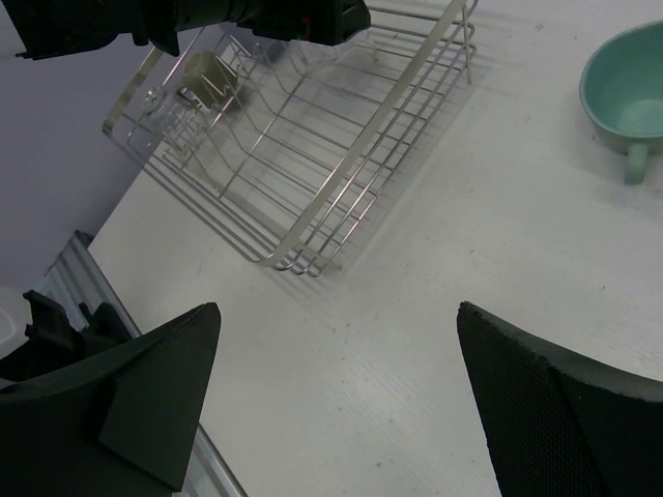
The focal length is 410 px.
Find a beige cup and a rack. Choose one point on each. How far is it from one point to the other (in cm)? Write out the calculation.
Beige cup: pixel (208, 77), depth ≈ 53.7 cm
Rack: pixel (284, 166), depth ≈ 50.2 cm
Difference in the image plane ≈ 16.5 cm
Depth difference = 53.7 - 50.2 = 3.5 cm
Distance = √(difference in the image plane² + depth difference²) = √(16.5² + 3.5²) = 16.9 cm
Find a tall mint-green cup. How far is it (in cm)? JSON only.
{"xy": [623, 75], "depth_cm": 31.2}
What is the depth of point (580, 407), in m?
0.072
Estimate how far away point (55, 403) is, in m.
0.064
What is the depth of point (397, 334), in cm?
36.2
